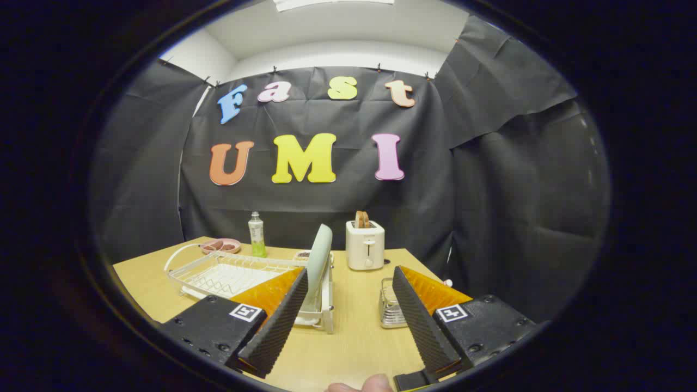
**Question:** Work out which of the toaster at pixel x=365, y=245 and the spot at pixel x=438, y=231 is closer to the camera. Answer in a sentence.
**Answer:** Pretty sure it's the toaster at pixel x=365, y=245.

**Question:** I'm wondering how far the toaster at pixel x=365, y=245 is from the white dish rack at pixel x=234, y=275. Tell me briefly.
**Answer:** Approximately 0.431 m.

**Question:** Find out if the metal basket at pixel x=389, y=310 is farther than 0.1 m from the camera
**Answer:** yes

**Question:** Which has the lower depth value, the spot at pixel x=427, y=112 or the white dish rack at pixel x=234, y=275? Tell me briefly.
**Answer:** Going with the white dish rack at pixel x=234, y=275.

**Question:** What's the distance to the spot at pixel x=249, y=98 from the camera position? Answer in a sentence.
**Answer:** I'd estimate 0.827 m.

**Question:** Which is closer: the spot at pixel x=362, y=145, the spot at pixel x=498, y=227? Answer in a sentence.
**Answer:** Pretty sure it's the spot at pixel x=498, y=227.

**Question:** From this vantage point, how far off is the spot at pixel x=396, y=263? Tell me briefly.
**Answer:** Maybe 0.605 m.

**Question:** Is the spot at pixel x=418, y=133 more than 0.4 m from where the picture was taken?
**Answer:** yes

